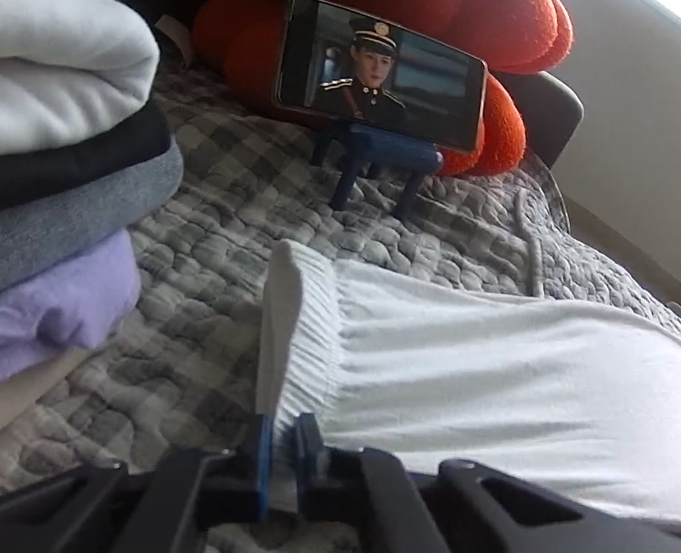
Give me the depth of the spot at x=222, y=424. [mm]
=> ~175 mm.
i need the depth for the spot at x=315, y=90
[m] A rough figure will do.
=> ~0.30 m.
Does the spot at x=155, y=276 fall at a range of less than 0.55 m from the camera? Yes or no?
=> Yes.
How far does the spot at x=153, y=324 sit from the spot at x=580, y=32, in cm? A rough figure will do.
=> ~219 cm.
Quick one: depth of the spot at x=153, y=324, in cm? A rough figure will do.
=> ~20 cm.
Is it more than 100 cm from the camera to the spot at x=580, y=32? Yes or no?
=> Yes.
